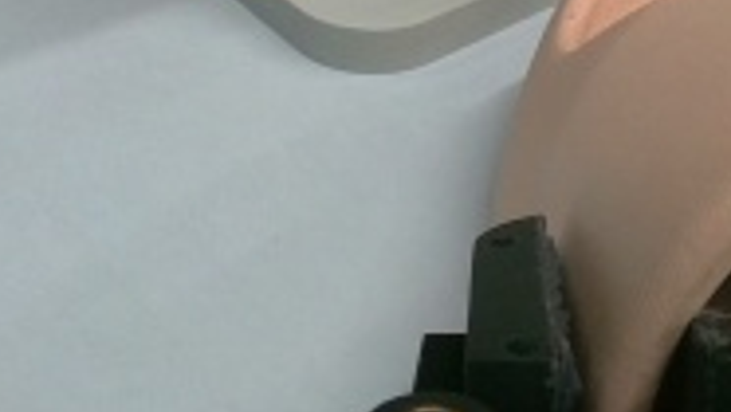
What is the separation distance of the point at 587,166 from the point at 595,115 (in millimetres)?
10

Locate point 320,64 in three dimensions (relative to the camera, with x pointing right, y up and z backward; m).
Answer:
(-0.009, 0.033, -0.203)

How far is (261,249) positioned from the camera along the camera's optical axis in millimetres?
165

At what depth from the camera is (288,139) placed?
18.6 centimetres

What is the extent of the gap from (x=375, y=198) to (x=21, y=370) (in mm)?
68

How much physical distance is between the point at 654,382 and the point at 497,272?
2.1cm

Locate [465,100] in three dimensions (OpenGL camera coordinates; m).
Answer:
(0.023, 0.024, -0.194)

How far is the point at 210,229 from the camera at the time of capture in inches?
6.64

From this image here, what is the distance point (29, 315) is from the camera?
0.514 ft

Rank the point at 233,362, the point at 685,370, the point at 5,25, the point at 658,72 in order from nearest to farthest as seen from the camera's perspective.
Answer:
1. the point at 685,370
2. the point at 658,72
3. the point at 233,362
4. the point at 5,25

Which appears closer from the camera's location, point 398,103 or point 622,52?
point 622,52

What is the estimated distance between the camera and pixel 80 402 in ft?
0.473

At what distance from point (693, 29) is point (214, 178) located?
10.7 cm

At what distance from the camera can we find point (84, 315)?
156 millimetres

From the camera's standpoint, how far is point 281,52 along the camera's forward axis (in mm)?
207

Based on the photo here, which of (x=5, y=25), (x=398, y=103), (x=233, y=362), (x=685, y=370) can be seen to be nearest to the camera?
(x=685, y=370)

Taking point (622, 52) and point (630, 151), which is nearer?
point (630, 151)

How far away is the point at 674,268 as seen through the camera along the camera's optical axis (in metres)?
0.075

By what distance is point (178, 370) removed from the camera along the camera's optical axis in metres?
0.148

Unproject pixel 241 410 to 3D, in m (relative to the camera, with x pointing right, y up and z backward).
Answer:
(-0.019, -0.033, -0.142)

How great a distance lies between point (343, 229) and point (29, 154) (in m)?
0.066

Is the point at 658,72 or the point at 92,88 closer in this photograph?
the point at 658,72

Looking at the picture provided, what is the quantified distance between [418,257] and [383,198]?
0.056 feet
